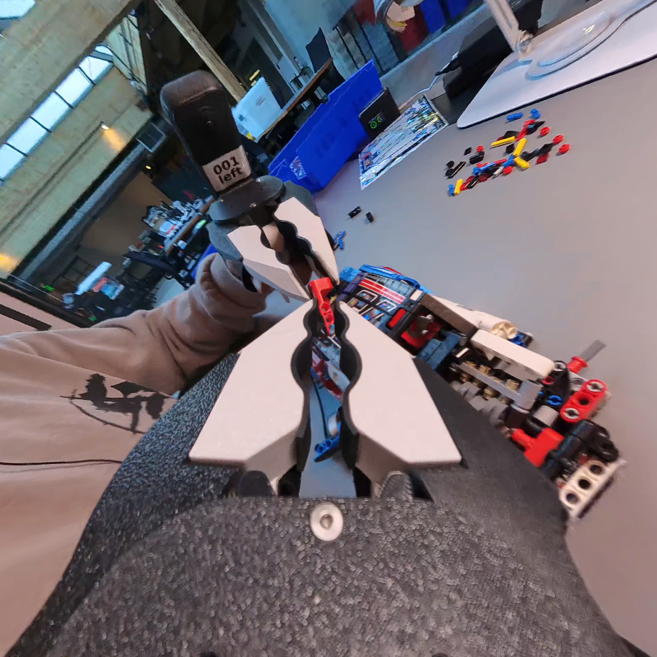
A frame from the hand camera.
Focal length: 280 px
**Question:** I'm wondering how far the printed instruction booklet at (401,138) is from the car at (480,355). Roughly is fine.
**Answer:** approx. 20 in

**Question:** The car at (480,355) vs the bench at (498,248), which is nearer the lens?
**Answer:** the car

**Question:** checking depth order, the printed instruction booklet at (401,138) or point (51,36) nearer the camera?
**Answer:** the printed instruction booklet at (401,138)

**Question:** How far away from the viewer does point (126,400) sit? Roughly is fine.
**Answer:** approx. 13 in

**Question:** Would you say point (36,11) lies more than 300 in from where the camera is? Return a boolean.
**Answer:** false

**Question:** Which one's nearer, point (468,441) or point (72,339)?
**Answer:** point (468,441)

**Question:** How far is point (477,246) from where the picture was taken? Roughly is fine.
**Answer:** approx. 10 in

